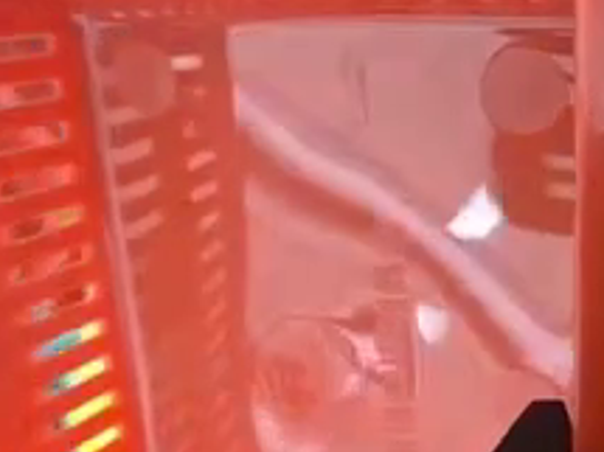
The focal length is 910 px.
pixel (318,419) distance from viewpoint (meters): 0.202
pixel (327,153) depth estimate (meters): 0.188
camera distance difference pixel (425,402) vs pixel (543,414) (meters): 0.094
